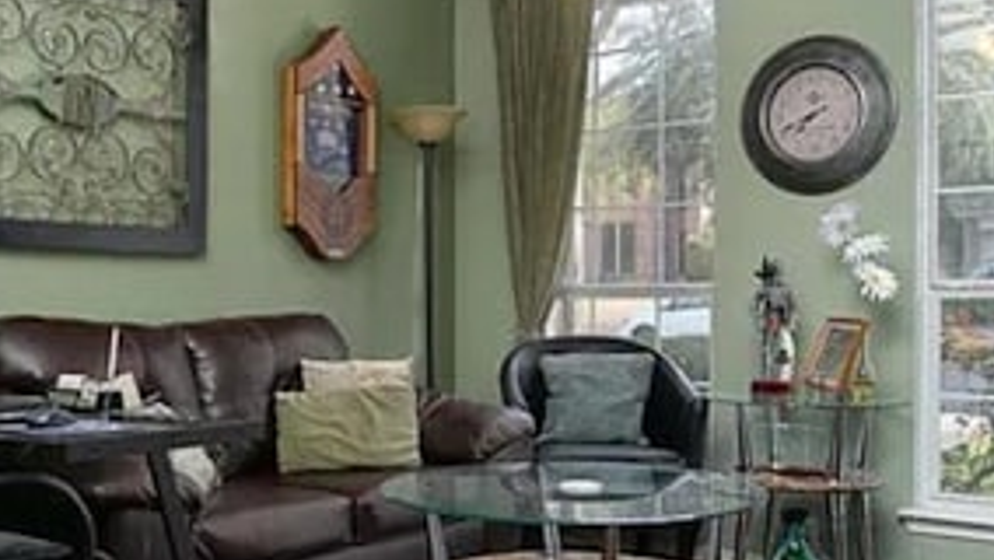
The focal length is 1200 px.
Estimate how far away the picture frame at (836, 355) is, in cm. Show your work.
Edge pixels: (838, 315), (838, 395)
Physical size ≈ 29.3 cm
Size in the image = 395 - 315 = 80 px
Distance = focal length · physical size / size in the image = 1200 · 29.3 / 80 = 439.5 cm
